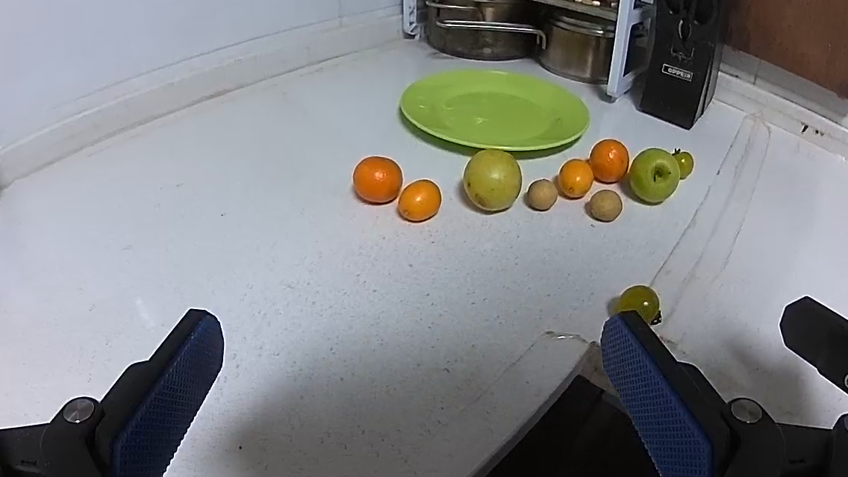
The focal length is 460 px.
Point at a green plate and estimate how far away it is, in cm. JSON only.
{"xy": [477, 109], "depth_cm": 55.1}
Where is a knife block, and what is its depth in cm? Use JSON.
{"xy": [688, 7], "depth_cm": 45.5}
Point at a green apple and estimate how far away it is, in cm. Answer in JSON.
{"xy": [655, 172], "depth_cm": 38.0}
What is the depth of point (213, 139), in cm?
49.9
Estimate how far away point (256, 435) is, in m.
0.216
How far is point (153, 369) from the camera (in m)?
0.075
